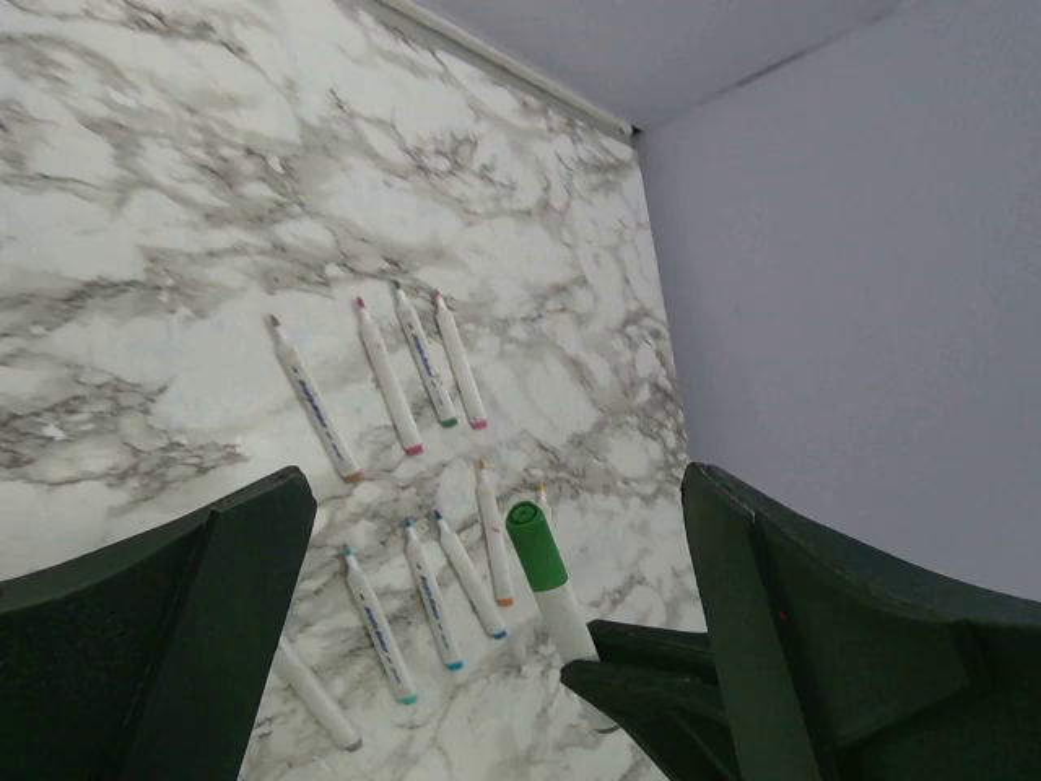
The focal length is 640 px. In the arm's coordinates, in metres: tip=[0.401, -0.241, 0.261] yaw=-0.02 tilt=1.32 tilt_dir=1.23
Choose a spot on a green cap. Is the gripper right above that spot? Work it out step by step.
Green cap: at (529, 529)
Where the gripper would land: (111, 536)
Error right in the image ≈ 0.042 m
Error up in the image ≈ -0.008 m
Image right, in the arm's axes = (cos(yaw), sin(yaw)) = (cos(-0.02), sin(-0.02)) = (1.000, -0.020)
Image up, in the arm's axes = (-sin(yaw), cos(yaw)) = (0.020, 1.000)
Move = error right × image right + error up × image up = 0.042 × (1.000, -0.020) + (-0.008) × (0.020, 1.000) = (0.042, -0.009) m
New position = tip + move = (0.401, -0.241) + (0.042, -0.009) = (0.443, -0.250) m
Distance to move = √(0.042² + (-0.009)²) = 0.043 m
Lined up (within 0.02 m)? 0.043 ≥ 0.02, so no
